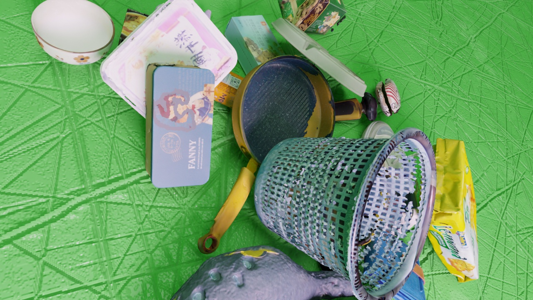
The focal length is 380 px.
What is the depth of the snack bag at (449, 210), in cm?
67.5
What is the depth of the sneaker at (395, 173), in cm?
71.8
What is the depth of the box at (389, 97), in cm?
80.8
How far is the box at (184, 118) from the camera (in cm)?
54.7
